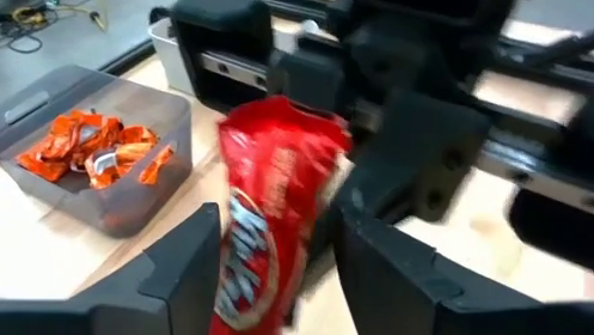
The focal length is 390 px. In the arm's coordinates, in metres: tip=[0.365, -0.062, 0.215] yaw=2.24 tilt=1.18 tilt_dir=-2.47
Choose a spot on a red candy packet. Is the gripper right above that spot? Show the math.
Red candy packet: at (277, 214)
Spot straight below the gripper: (278, 219)
Error right in the picture ≈ -0.001 m
Error up in the picture ≈ -0.007 m
Picture right, in the arm's axes = (cos(yaw), sin(yaw)) = (cos(2.24), sin(2.24)) = (-0.620, 0.784)
Picture up, in the arm's axes = (-sin(yaw), cos(yaw)) = (-0.784, -0.620)
Move = error right × picture right + error up × picture up = -0.001 × (-0.620, 0.784) + (-0.007) × (-0.784, -0.620) = (0.006, 0.004) m
Target = tip + move = (0.365, -0.062) + (0.006, 0.004) = (0.371, -0.058) m
Distance to move = √(0.006² + 0.004²) = 0.007 m
Lined up (within 0.02 m)? 0.007 < 0.02, so yes
